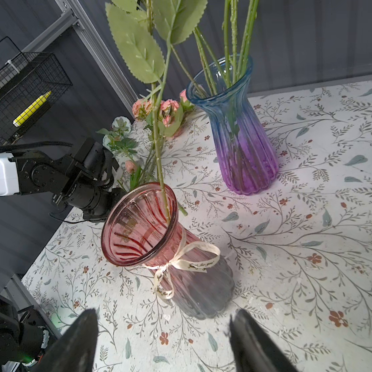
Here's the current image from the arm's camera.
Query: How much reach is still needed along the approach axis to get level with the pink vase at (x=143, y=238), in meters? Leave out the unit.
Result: 0.177
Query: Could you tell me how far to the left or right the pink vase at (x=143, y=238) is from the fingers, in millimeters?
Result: 25 to the left
